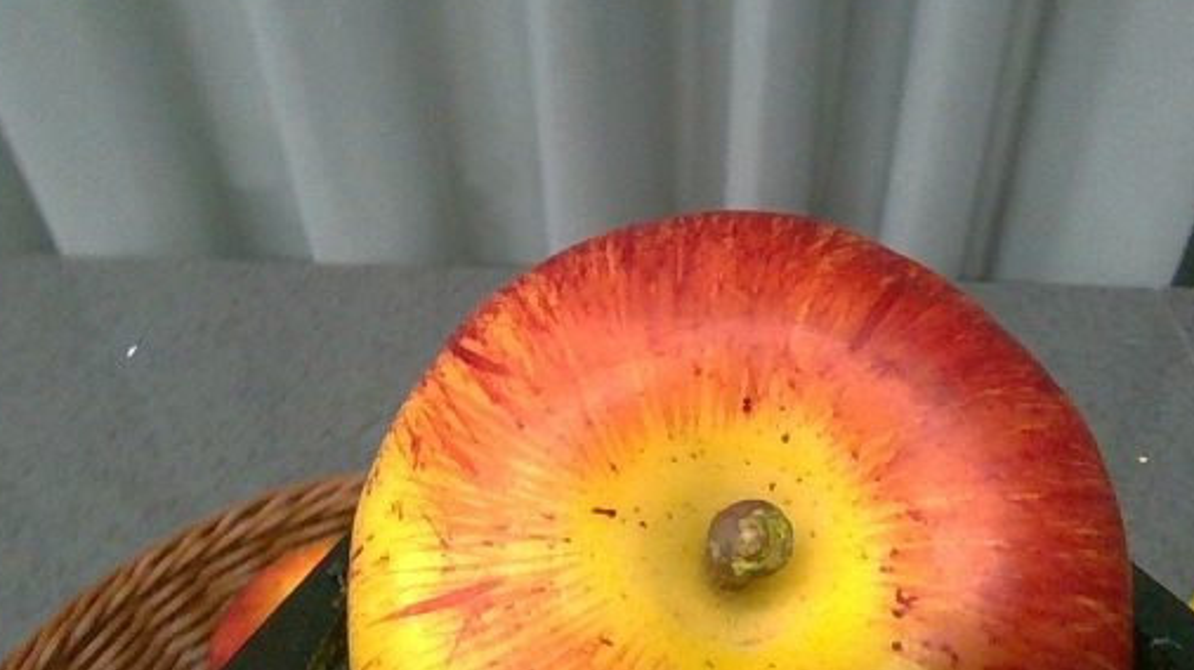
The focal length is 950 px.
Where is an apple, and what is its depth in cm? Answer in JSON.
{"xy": [739, 565], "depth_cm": 6.8}
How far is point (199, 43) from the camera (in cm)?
52.5
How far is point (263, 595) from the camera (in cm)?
27.0
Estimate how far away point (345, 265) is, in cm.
56.3
